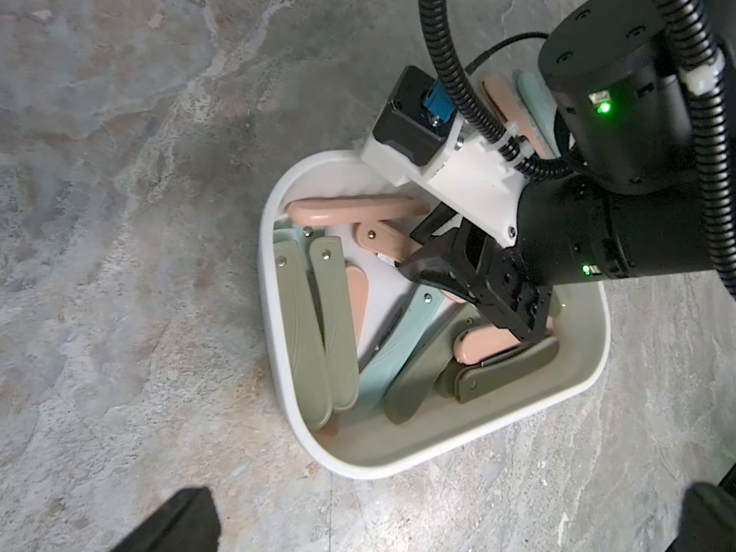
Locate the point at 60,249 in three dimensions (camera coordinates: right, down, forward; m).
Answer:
(-0.151, -0.014, 0.266)

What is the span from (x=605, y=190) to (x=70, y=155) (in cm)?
27.8

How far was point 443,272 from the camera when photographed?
287 millimetres

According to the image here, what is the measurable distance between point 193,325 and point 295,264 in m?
0.062

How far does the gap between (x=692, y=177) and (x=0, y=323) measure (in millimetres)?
313

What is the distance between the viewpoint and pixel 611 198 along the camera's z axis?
0.211 meters

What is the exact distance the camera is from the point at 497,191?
0.239 metres

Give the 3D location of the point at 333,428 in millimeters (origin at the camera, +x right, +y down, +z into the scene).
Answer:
(-17, 83, 293)

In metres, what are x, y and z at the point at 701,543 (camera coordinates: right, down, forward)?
(0.061, 0.046, 0.081)

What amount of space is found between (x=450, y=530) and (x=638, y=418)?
0.221 m

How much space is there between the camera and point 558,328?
36.5 cm

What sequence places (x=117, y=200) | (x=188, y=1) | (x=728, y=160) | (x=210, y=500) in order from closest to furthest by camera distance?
(x=210, y=500) → (x=728, y=160) → (x=117, y=200) → (x=188, y=1)

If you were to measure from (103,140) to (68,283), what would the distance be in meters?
0.074

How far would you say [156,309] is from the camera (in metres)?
0.279

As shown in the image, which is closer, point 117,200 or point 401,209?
point 117,200

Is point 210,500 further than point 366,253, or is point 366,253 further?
point 366,253

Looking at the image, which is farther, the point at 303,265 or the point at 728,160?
the point at 303,265

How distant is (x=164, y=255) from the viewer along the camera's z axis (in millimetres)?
284

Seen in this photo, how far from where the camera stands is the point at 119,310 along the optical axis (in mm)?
272

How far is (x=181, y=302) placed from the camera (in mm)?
284

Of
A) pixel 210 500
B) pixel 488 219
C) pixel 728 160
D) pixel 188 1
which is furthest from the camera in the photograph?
pixel 188 1

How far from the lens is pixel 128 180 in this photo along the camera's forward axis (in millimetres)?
283

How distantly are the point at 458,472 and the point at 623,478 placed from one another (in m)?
0.178
